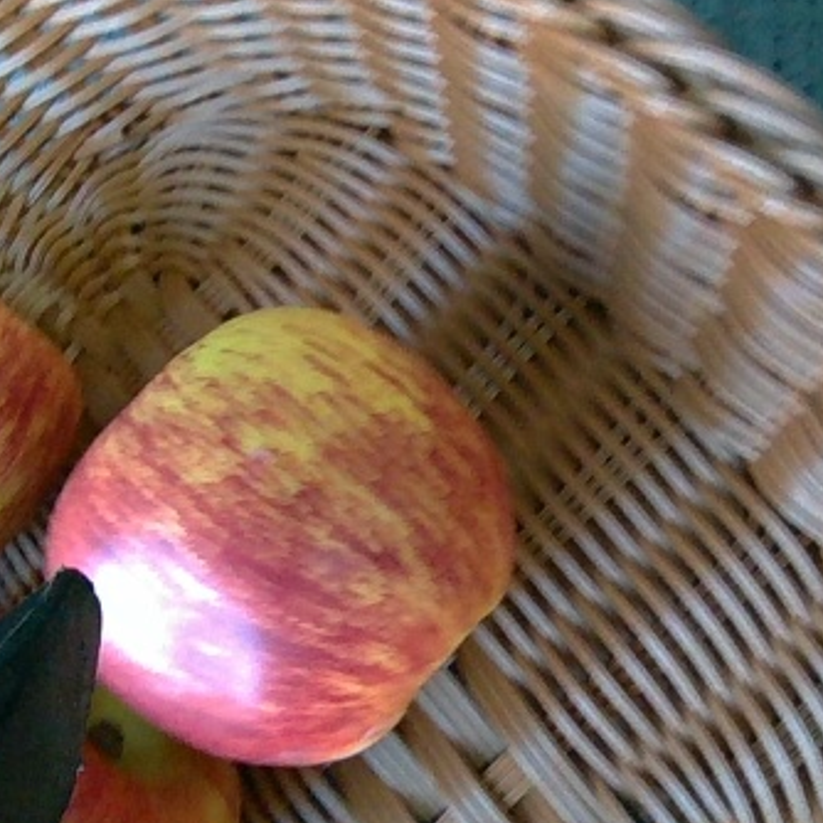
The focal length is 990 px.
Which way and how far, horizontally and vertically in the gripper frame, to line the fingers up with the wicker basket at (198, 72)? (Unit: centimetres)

Go 5.6 centimetres to the left and 2.0 centimetres up.

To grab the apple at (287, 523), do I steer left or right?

Looks like left.

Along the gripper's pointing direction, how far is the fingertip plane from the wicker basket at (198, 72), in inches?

Something like 6.5 inches.

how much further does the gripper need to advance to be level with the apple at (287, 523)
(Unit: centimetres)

Around 3.7 centimetres to go.

